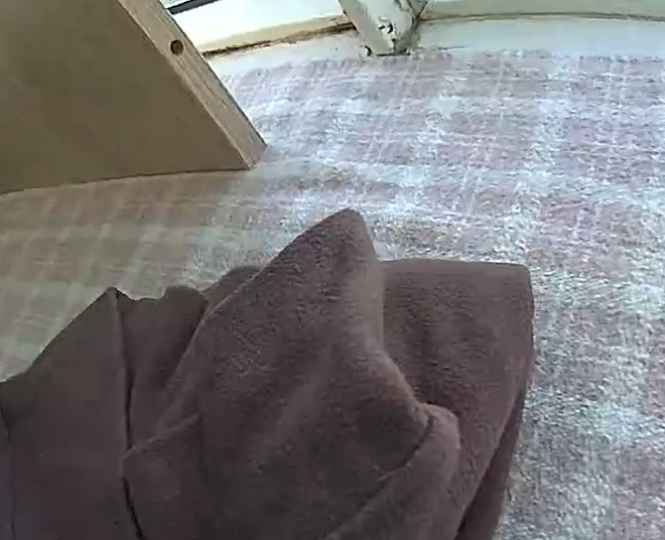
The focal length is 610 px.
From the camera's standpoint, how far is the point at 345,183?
0.259m

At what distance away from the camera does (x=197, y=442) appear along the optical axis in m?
0.161

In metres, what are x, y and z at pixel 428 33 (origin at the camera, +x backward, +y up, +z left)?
(-0.291, 0.123, -0.048)

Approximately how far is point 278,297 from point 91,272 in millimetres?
191

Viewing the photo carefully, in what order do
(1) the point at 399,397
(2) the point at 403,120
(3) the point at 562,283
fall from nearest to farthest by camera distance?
(1) the point at 399,397 → (3) the point at 562,283 → (2) the point at 403,120

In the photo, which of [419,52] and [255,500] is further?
[419,52]

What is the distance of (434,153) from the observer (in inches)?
9.72

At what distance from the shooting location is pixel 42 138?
0.346 metres

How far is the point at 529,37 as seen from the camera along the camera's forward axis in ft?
0.858

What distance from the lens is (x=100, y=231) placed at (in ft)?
1.098

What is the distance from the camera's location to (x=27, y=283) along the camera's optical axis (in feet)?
1.157

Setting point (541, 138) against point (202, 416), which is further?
point (541, 138)

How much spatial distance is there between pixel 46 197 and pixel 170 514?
0.315m

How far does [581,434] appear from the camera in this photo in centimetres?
16.4

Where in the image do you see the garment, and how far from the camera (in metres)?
[291, 446], 0.139 metres

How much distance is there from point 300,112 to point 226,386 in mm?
179

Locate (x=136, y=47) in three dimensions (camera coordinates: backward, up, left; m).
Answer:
(-0.251, 0.104, 0.084)

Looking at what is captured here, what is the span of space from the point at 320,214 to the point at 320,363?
117mm
